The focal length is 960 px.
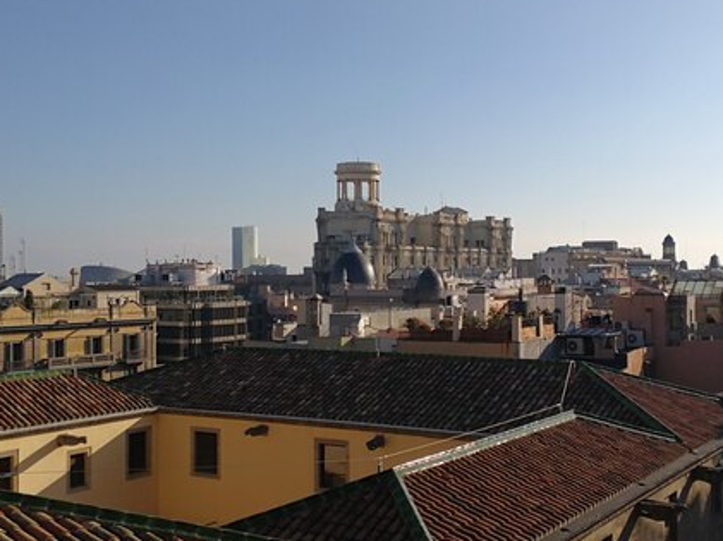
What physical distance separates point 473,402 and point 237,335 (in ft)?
190

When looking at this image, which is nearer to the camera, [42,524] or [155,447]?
[42,524]

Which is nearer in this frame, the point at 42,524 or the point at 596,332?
the point at 42,524

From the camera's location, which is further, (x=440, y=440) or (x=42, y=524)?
(x=440, y=440)

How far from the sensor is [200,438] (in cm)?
2013

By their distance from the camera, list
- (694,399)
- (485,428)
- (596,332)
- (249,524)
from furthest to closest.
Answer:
(596,332), (694,399), (485,428), (249,524)

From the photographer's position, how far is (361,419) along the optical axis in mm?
18663

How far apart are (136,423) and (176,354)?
5240 cm

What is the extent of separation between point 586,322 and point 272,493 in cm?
2716

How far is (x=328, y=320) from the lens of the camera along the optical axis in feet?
179

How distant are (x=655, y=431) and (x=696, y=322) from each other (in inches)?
1243

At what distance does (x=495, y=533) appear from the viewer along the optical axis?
452 inches

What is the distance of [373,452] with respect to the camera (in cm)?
1833

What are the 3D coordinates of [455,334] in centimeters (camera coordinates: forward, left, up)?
(3428, -339, -228)

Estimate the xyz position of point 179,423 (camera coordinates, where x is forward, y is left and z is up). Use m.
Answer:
(20.32, 3.80, -3.19)

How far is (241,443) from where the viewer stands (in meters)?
19.5

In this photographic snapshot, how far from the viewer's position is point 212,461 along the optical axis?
20.0 m

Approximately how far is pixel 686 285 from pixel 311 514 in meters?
44.7

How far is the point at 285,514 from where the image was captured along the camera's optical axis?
12360mm

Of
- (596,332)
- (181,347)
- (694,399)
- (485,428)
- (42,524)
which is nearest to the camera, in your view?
(42,524)

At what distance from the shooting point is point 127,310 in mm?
57321

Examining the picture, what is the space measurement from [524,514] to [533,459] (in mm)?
2272

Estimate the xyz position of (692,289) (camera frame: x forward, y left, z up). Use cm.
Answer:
(5233, -1837, -106)
